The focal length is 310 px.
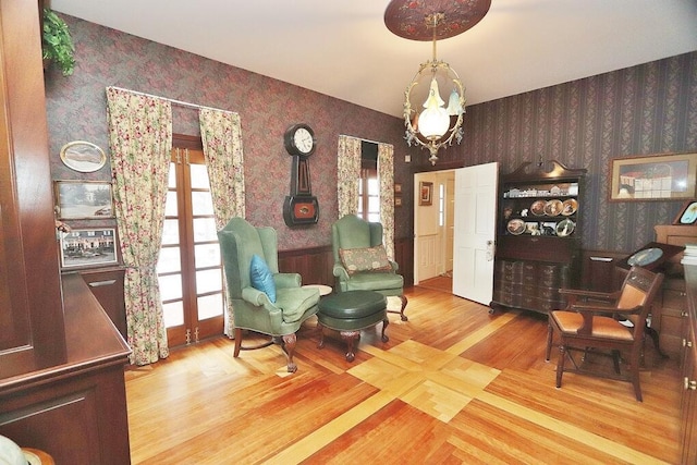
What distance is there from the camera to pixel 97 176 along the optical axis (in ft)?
8.51

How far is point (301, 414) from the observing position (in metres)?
2.11

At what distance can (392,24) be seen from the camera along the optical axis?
243cm

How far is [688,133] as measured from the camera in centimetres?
320

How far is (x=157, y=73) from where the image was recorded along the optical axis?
2.83 metres

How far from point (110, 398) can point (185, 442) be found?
109 centimetres

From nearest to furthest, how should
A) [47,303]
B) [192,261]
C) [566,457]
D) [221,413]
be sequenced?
1. [47,303]
2. [566,457]
3. [221,413]
4. [192,261]

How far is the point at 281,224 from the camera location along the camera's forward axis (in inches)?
149

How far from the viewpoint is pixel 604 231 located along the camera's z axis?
371 cm

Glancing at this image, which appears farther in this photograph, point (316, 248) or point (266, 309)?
point (316, 248)

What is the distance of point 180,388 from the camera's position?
2438 millimetres

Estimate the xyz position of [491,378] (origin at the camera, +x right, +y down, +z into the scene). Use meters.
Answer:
(1.18, 1.20, 2.53)

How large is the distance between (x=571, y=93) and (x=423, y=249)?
316 centimetres

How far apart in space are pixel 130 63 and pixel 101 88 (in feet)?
1.10

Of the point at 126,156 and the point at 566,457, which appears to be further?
the point at 126,156

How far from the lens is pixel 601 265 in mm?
3652

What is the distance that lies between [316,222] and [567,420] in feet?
10.2

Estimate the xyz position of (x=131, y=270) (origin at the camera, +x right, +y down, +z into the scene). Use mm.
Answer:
(-1914, 336, 2699)

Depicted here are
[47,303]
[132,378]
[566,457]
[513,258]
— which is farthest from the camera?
[513,258]

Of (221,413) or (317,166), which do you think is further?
(317,166)

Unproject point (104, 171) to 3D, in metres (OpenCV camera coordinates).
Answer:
(-2.09, -0.52, 2.62)

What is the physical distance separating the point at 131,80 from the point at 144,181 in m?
0.89

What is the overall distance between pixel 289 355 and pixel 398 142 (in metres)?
3.90
